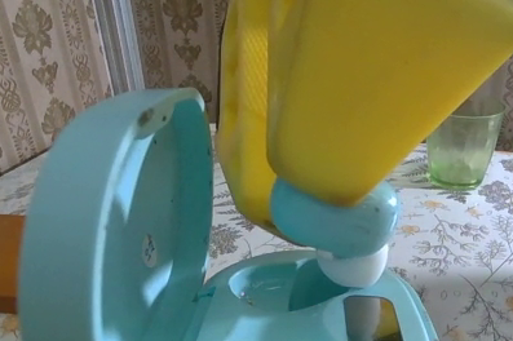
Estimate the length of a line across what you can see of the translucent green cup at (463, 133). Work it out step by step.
True span ≈ 11.0 cm
Opposite edges: (447, 188), (474, 98)
Span in pixels = √((474 − 447)² + (188 − 98)²) = 94 px
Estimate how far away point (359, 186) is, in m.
0.07
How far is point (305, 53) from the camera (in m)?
0.07
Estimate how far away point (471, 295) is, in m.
0.41
